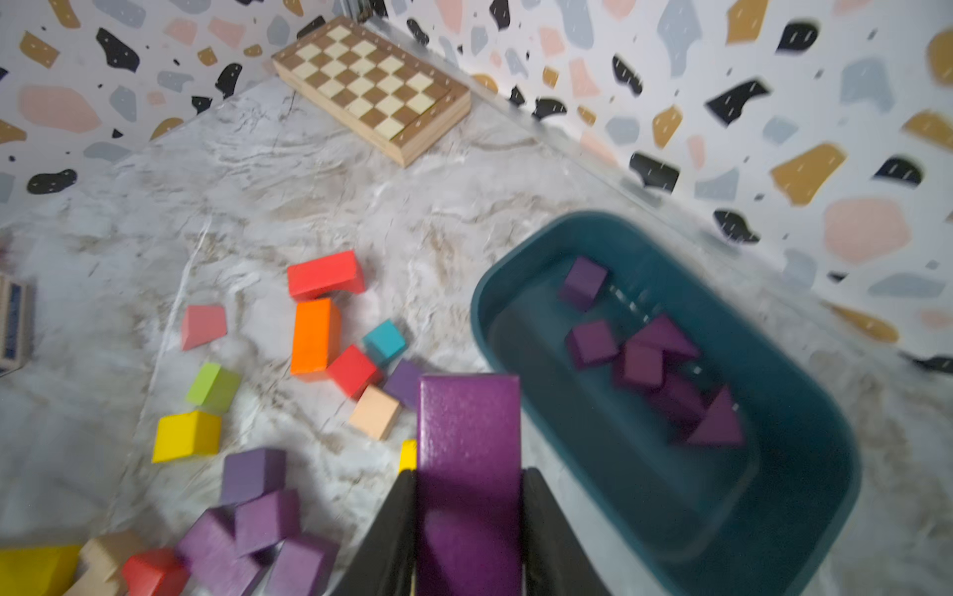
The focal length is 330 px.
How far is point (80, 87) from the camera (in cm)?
39.5
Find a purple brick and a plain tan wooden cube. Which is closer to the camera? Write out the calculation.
Purple brick: pixel (468, 418), depth ~ 8.8 cm
Plain tan wooden cube: pixel (378, 408), depth ~ 26.0 cm
Compare the depths: 8.8 < 26.0
Closer: purple brick
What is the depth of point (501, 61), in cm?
43.4
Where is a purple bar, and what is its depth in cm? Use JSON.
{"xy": [402, 386], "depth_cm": 27.1}
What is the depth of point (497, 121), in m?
0.421
